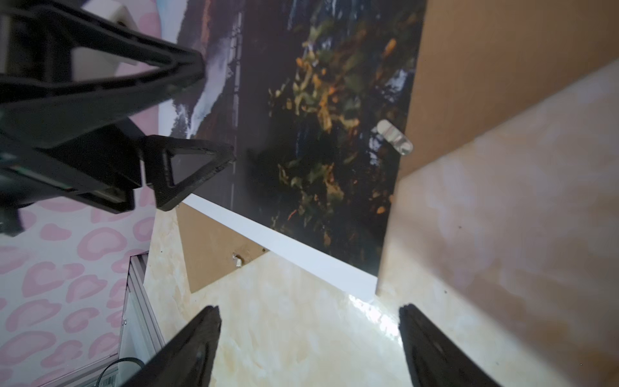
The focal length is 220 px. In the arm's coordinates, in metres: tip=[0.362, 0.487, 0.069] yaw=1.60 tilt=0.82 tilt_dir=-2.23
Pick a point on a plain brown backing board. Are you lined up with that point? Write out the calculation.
Plain brown backing board: at (504, 51)
Going straight down, the gripper lands at: (362, 279)
Offset right in the image ≈ 0.069 m
Offset up in the image ≈ 0.109 m
Image right, in the arm's axes = (cos(yaw), sin(yaw)) = (cos(1.60), sin(1.60)) = (-0.029, 1.000)
Image up, in the arm's axes = (-sin(yaw), cos(yaw)) = (-1.000, -0.029)
Move = offset right · image right + offset up · image up = 0.069 · (-0.029, 1.000) + 0.109 · (-1.000, -0.029) = (-0.111, 0.066) m
Target = tip + move = (0.362, 0.487) + (-0.111, 0.066) = (0.251, 0.553) m
Length of the move = √((-0.111)² + 0.066²) = 0.129 m
Lined up (within 0.02 m)? 0.129 ≥ 0.02, so no
